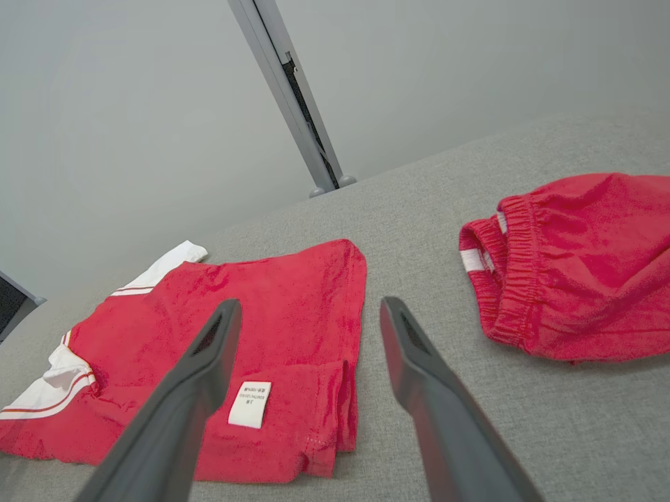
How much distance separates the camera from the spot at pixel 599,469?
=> Depth: 0.171 meters.
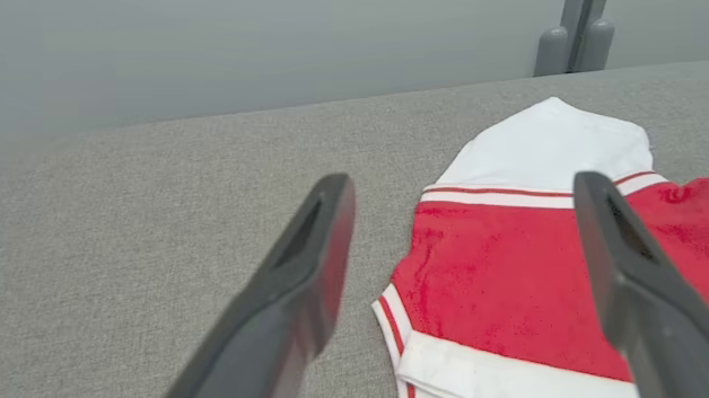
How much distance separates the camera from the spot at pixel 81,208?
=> Depth: 0.394 meters.
